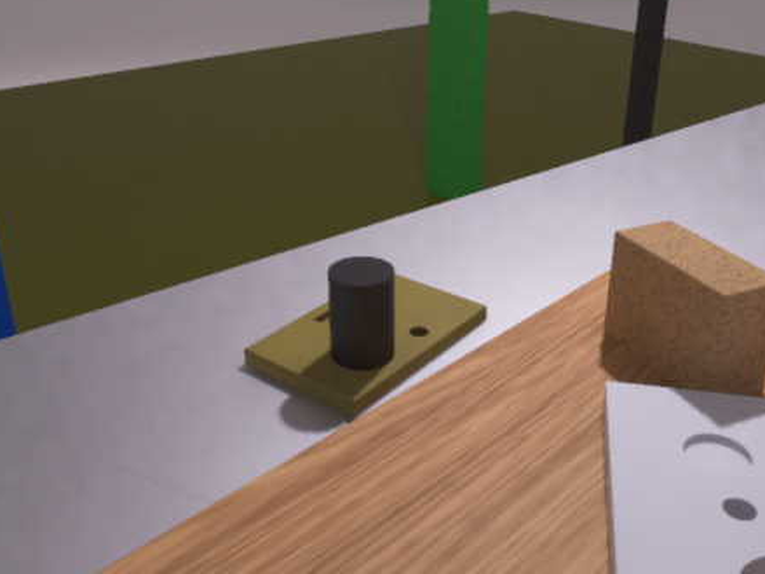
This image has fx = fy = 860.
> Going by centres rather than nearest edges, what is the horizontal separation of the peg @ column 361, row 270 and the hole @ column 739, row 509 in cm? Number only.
22.4
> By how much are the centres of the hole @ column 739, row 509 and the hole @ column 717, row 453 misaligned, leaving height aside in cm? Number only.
3.9
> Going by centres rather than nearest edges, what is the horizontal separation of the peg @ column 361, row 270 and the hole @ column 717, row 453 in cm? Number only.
20.4
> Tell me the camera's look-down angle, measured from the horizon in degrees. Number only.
28
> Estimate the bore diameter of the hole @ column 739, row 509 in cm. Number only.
1.5
